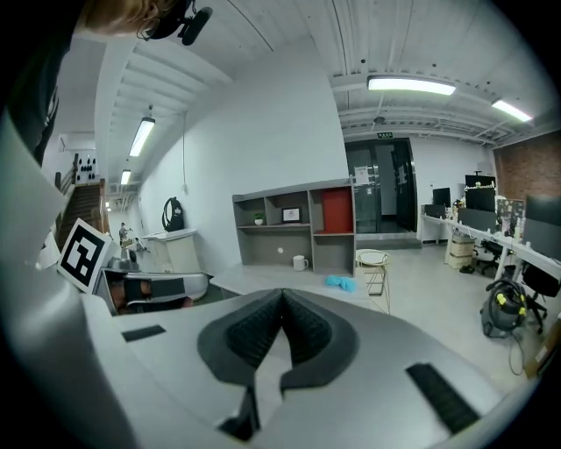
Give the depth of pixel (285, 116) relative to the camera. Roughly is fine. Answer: 878 mm.
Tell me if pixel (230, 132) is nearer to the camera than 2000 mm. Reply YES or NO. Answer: YES.
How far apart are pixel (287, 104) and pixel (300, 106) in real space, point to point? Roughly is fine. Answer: 120 mm.
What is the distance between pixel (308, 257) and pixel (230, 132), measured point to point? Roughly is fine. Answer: 1387 mm.
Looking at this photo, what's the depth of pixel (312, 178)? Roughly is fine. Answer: 884 mm.
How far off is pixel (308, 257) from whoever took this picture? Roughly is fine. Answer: 993 mm.
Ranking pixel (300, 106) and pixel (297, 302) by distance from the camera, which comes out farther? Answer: Pixel (300, 106).
